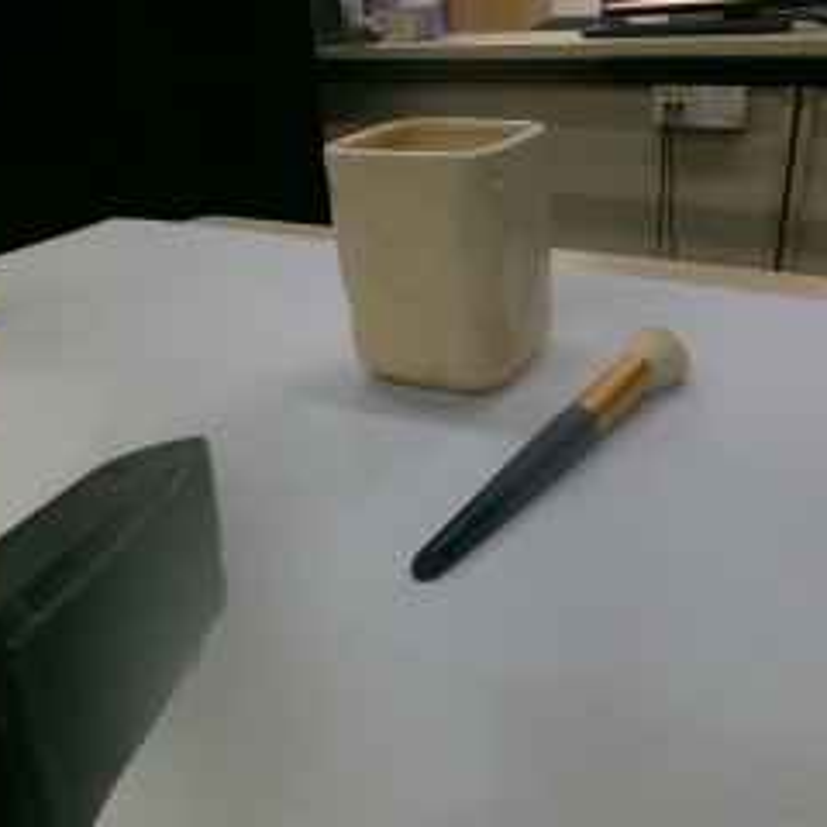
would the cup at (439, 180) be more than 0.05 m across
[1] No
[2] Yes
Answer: 2
